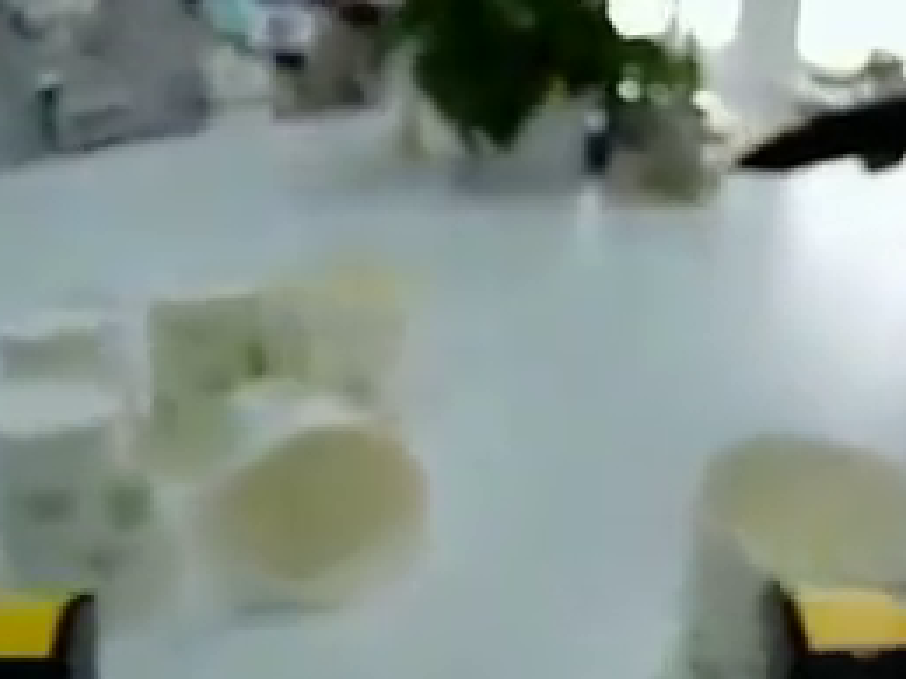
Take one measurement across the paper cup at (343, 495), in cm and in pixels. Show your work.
True size ≈ 7.9 cm
Edge pixels: (204, 495), (425, 495)
Size in the image = 425 - 204 = 221 px
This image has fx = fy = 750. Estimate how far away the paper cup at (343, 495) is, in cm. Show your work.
Distance from the camera = focal length * true size / size in the image = 750 * 7.9 / 221 = 26.8 cm
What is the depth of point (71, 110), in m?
2.623
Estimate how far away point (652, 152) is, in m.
0.889
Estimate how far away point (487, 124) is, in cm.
87.9
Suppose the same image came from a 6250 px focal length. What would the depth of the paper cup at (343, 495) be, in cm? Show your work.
Distance from the camera = focal length * true size / size in the image = 6250 * 7.9 / 221 = 223.4 cm
